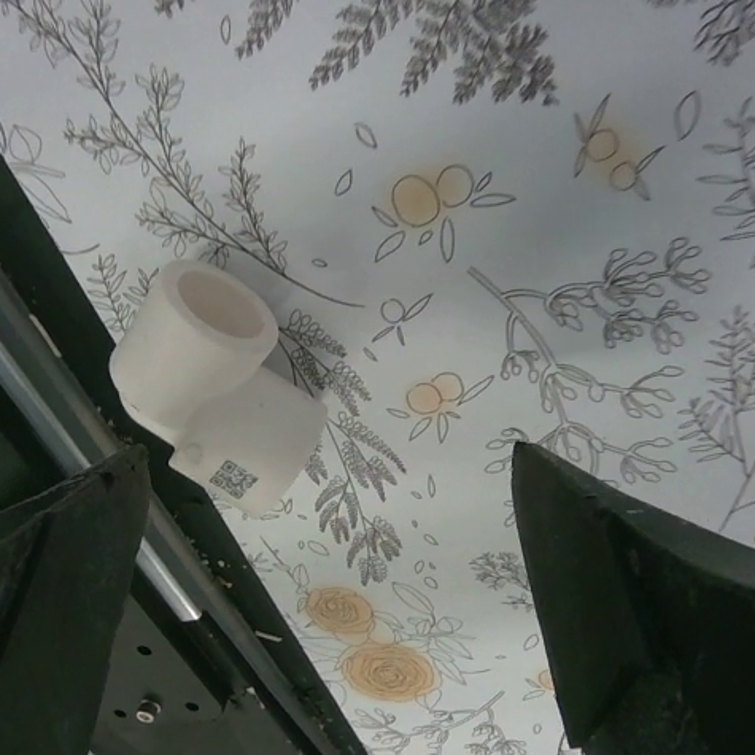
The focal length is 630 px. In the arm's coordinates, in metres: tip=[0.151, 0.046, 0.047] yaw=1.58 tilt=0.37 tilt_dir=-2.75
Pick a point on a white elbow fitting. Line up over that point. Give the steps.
White elbow fitting: at (240, 428)
Where the gripper would land: (348, 384)
Gap right in the image: about -0.023 m
Gap up in the image: about 0.004 m
Image right, in the arm's axes = (cos(yaw), sin(yaw)) = (cos(1.58), sin(1.58)) = (-0.009, 1.000)
Image up, in the arm's axes = (-sin(yaw), cos(yaw)) = (-1.000, -0.009)
Move = gap right * image right + gap up * image up = -0.023 * (-0.009, 1.000) + 0.004 * (-1.000, -0.009) = (-0.004, -0.023) m
Target = tip + move = (0.151, 0.046) + (-0.004, -0.023) = (0.147, 0.023) m
Length of the move = sqrt((-0.004)^2 + (-0.023)^2) = 0.023 m
Lined up already (within 0.02 m)? 0.023 >= 0.02, so no
